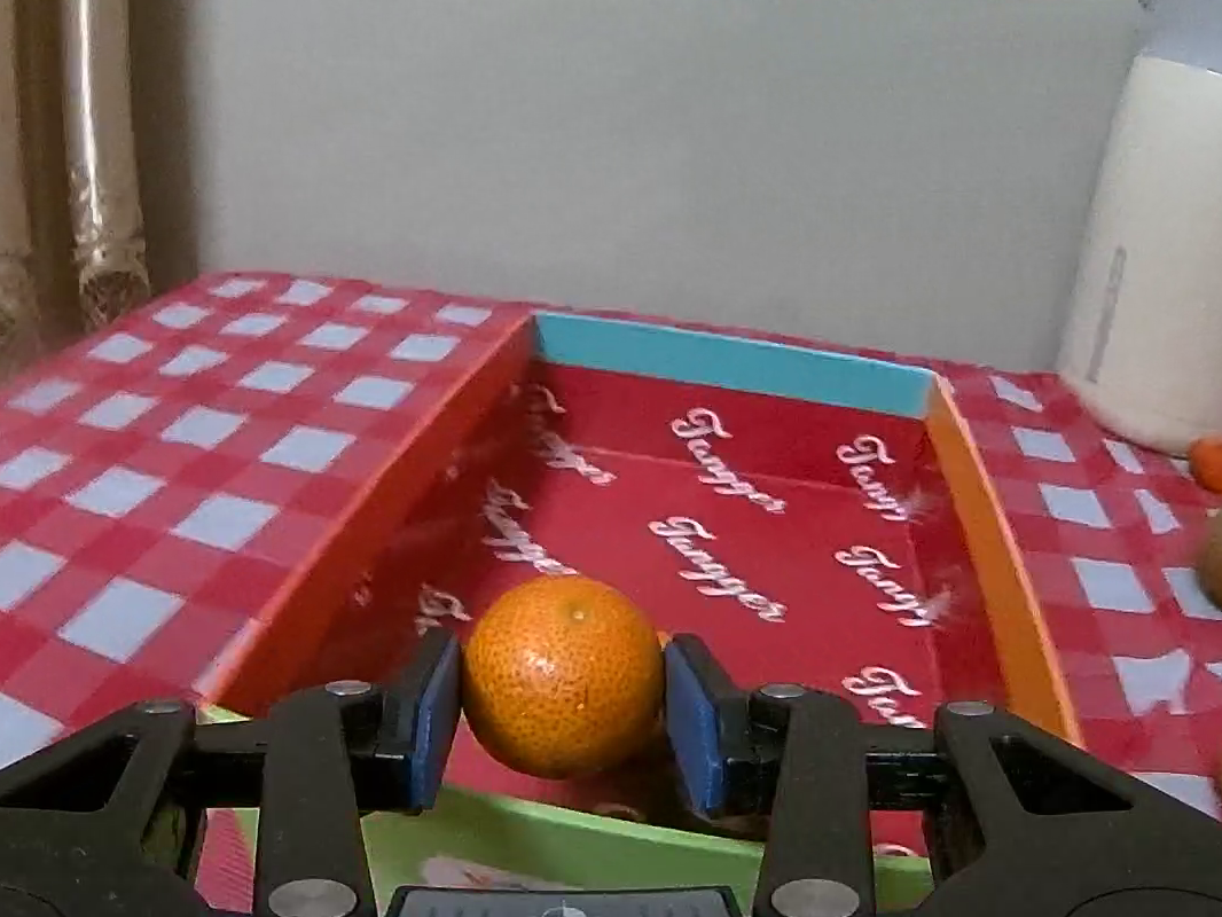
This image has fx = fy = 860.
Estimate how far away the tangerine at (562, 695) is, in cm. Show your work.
Actual size ≈ 3.5 cm
Opposite edges: (562, 577), (562, 777)
Size in pixels = 777 − 577 = 200 px
Depth = focal length × actual size / size in pixels = 860 × 3.5 / 200 = 15.1 cm
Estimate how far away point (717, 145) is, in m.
0.53
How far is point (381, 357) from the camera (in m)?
0.46
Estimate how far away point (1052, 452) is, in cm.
38.9
